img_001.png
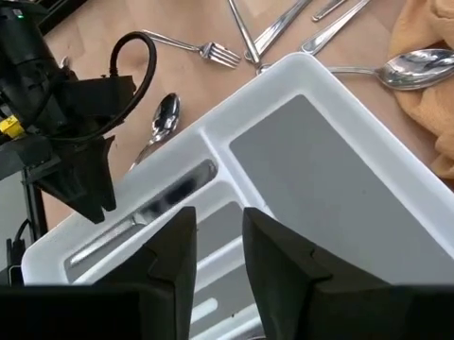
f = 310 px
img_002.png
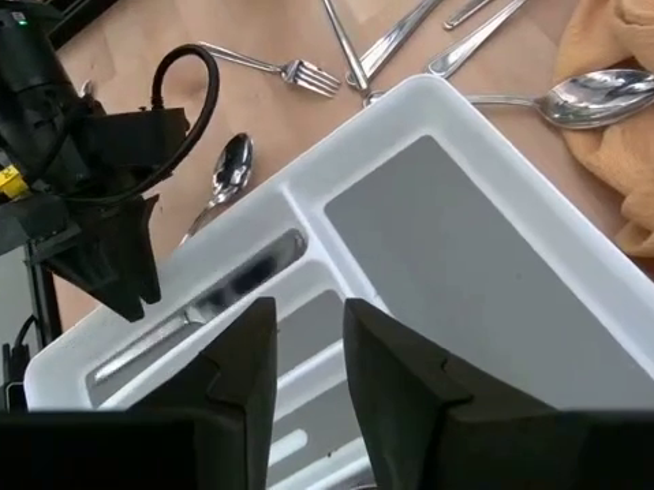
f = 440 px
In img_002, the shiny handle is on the right.
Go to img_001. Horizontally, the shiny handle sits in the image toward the right.
